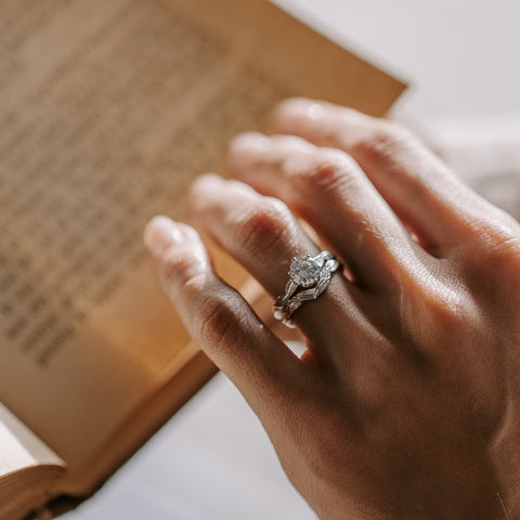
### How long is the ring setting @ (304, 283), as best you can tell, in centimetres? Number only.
1.9

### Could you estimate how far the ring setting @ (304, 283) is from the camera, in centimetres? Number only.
21.6

